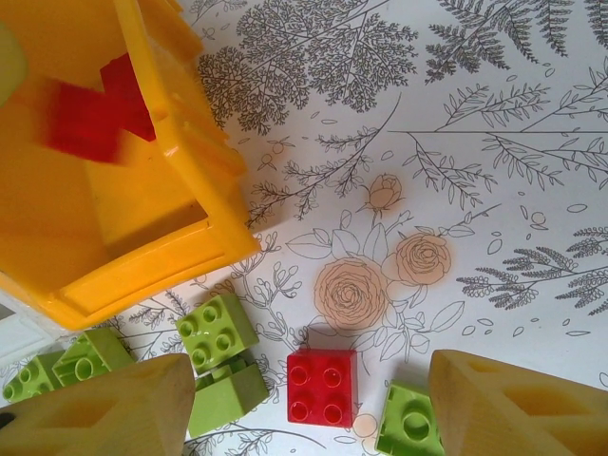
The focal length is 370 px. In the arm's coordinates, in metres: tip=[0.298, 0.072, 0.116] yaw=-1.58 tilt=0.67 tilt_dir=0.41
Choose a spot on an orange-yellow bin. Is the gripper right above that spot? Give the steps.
Orange-yellow bin: at (161, 256)
Going straight down, the gripper lands at: (370, 328)
Error right in the picture: about -0.094 m
Error up in the picture: about 0.037 m
Picture right, in the arm's axes = (cos(yaw), sin(yaw)) = (cos(-1.58), sin(-1.58)) = (-0.009, -1.000)
Picture up, in the arm's axes = (-sin(yaw), cos(yaw)) = (1.000, -0.009)
Move = error right * picture right + error up * picture up = -0.094 * (-0.009, -1.000) + 0.037 * (1.000, -0.009) = (0.038, 0.094) m
Goal = tip + move = (0.298, 0.072) + (0.038, 0.094) = (0.336, 0.166) m
Length of the move = sqrt(0.038^2 + 0.094^2) = 0.101 m
Lined up (within 0.02 m)? 0.101 >= 0.02, so no
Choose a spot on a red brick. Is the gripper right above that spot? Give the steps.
Red brick: at (321, 385)
Going straight down, the gripper lands at: (370, 328)
Error right in the picture: about -0.022 m
Error up in the picture: about -0.024 m
Picture right, in the arm's axes = (cos(yaw), sin(yaw)) = (cos(-1.58), sin(-1.58)) = (-0.009, -1.000)
Picture up, in the arm's axes = (-sin(yaw), cos(yaw)) = (1.000, -0.009)
Move = error right * picture right + error up * picture up = -0.022 * (-0.009, -1.000) + (-0.024) * (1.000, -0.009) = (-0.024, 0.022) m
Goal = tip + move = (0.298, 0.072) + (-0.024, 0.022) = (0.274, 0.094) m
Length of the move = sqrt((-0.024)^2 + 0.022^2) = 0.033 m
Lined up (within 0.02 m)? 0.033 >= 0.02, so no
